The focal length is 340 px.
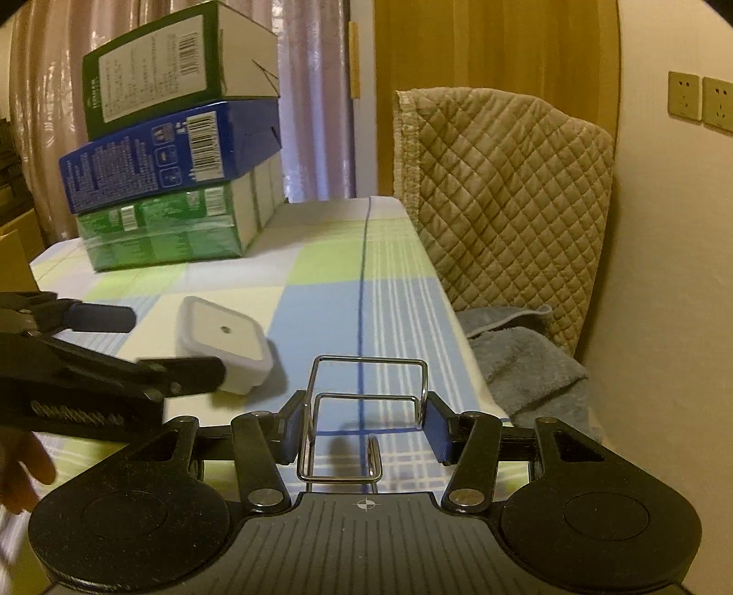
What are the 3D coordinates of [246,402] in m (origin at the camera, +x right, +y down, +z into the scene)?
(-0.077, 0.057, 0.212)

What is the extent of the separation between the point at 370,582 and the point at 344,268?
0.334 metres

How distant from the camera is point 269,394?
0.219 meters

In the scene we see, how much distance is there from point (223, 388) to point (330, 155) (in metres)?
1.299

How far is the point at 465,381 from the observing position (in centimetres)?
22.2

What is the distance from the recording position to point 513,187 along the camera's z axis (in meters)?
0.499

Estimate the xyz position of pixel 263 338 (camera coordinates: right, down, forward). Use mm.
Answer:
(-71, 16, 236)

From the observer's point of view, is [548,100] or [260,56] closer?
[260,56]

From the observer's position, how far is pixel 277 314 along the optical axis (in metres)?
0.295

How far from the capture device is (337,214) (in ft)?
1.633

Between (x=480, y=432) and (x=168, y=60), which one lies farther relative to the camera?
(x=168, y=60)

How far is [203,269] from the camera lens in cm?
37.3

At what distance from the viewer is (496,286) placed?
579mm

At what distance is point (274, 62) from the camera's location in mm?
443

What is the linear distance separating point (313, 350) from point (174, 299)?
183mm

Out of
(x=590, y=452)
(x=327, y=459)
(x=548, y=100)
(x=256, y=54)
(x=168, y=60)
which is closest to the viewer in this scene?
(x=590, y=452)

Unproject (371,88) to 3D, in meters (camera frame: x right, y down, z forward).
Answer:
(0.012, -0.380, 0.480)

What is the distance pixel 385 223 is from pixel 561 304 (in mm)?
395

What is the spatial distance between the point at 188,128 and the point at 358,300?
26.4 centimetres

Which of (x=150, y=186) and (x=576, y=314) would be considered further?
(x=576, y=314)

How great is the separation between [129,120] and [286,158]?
1029 mm

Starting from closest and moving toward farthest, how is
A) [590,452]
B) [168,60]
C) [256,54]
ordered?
1. [590,452]
2. [168,60]
3. [256,54]

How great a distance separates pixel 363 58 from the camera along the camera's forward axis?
64.8 cm
